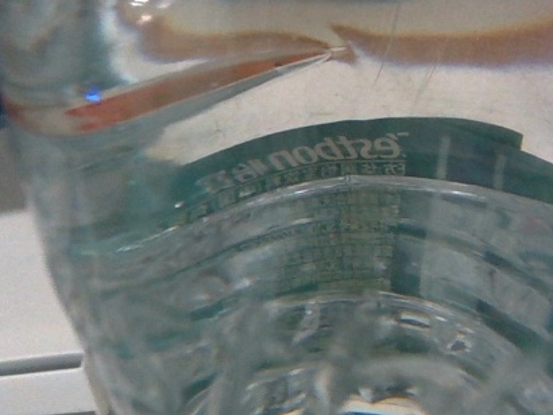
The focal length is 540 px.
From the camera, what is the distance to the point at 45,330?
1.008 feet

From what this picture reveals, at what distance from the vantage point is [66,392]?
0.292 metres

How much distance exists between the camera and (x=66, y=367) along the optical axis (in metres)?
0.290

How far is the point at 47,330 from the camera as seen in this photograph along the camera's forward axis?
307 millimetres

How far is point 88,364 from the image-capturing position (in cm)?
28.6

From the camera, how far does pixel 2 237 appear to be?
15.40 inches

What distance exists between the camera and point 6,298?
33.8 centimetres

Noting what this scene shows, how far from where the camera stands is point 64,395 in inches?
11.54
